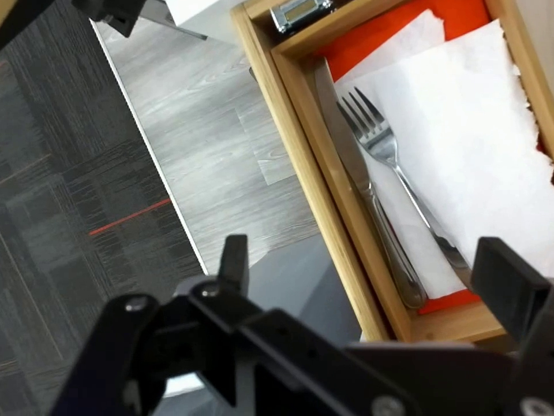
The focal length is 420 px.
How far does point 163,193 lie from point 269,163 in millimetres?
353

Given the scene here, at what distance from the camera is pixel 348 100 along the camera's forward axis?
1.150 feet

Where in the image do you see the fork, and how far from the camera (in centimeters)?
(408, 189), 34.9 centimeters

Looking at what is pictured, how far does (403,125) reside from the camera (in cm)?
33.8

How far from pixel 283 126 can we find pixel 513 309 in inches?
8.47

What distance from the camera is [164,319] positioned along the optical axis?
0.112m

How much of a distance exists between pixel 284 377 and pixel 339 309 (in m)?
0.629

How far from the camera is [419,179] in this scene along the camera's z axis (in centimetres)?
34.3

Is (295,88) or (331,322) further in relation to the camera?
(331,322)

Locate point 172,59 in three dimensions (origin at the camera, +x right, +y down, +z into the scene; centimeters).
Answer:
(-28.7, -41.0, 117.3)

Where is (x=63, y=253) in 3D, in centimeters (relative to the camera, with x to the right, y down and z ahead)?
(-72.7, 15.6, 145.3)

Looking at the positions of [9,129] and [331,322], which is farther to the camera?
[9,129]

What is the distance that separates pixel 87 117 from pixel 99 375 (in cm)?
136.6

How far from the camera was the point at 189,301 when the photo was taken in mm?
114

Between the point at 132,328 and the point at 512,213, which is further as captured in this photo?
the point at 512,213

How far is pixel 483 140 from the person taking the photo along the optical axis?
1.037ft

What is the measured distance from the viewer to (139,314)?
104 millimetres

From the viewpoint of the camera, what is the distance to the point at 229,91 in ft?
3.759
